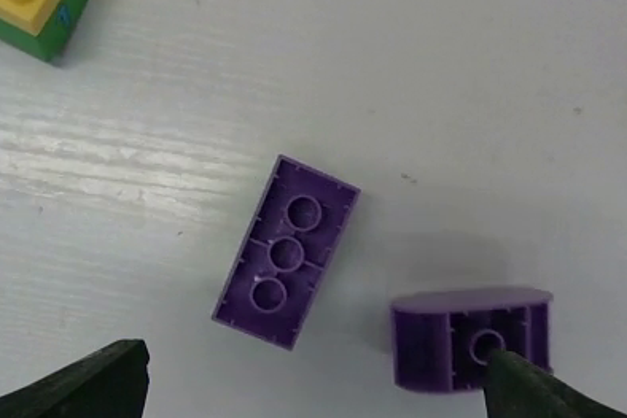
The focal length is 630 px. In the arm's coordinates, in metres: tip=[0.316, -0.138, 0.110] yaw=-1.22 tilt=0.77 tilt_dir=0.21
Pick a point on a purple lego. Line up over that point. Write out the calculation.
Purple lego: pixel (303, 212)
Where the gripper would land: (293, 310)
Error right in the image: about 0.003 m
Error up in the image: about 0.035 m
Image right, in the arm's axes = (cos(yaw), sin(yaw)) = (cos(-1.22), sin(-1.22)) = (0.344, -0.939)
Image up, in the arm's axes = (-sin(yaw), cos(yaw)) = (0.939, 0.344)
Move = error right * image right + error up * image up = 0.003 * (0.344, -0.939) + 0.035 * (0.939, 0.344) = (0.034, 0.009) m
Target = tip + move = (0.316, -0.138) + (0.034, 0.009) = (0.350, -0.129) m
Distance to move = sqrt(0.034^2 + 0.009^2) = 0.035 m
Lined up before moving (within 0.02 m)? 0.035 >= 0.02, so no
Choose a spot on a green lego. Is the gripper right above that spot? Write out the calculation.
Green lego: pixel (48, 42)
Where the gripper would land: (293, 310)
Error right in the image: about -0.085 m
Error up in the image: about 0.095 m
Image right, in the arm's axes = (cos(yaw), sin(yaw)) = (cos(-1.22), sin(-1.22)) = (0.344, -0.939)
Image up, in the arm's axes = (-sin(yaw), cos(yaw)) = (0.939, 0.344)
Move = error right * image right + error up * image up = -0.085 * (0.344, -0.939) + 0.095 * (0.939, 0.344) = (0.060, 0.112) m
Target = tip + move = (0.316, -0.138) + (0.060, 0.112) = (0.376, -0.026) m
Distance to move = sqrt(0.060^2 + 0.112^2) = 0.127 m
Lined up (within 0.02 m)? 0.127 >= 0.02, so no
